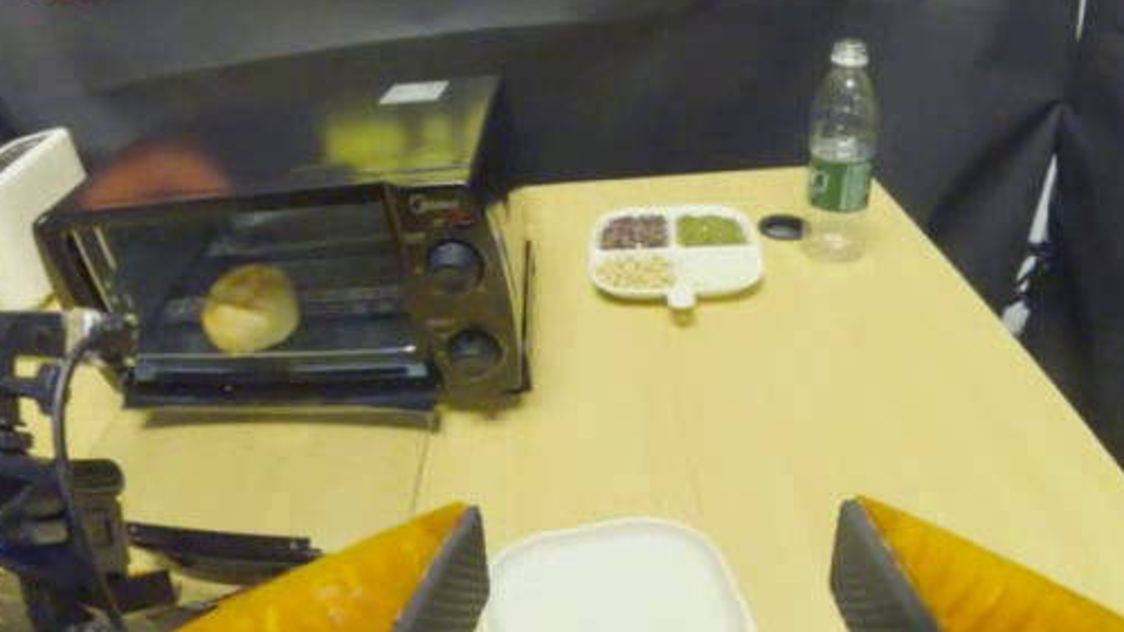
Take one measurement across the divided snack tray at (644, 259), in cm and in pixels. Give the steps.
Actual size ≈ 15.0 cm
Edge pixels: (590, 257), (760, 257)
Size in the image = 760 - 590 = 170 px
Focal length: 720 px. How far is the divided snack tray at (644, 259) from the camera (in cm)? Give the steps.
Distance from the camera = focal length × actual size / size in the image = 720 × 15.0 / 170 = 63.5 cm
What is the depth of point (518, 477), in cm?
42.9
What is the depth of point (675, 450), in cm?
44.8
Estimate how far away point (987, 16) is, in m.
0.87
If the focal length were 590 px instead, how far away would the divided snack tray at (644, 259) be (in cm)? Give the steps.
Distance from the camera = focal length × actual size / size in the image = 590 × 15.0 / 170 = 52.1 cm
